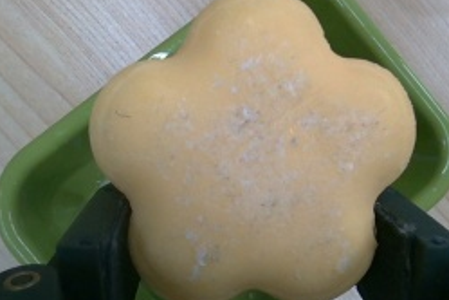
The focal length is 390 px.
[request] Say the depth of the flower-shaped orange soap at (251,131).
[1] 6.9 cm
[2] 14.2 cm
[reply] 1
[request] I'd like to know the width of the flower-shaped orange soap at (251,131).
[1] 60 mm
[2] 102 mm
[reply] 1
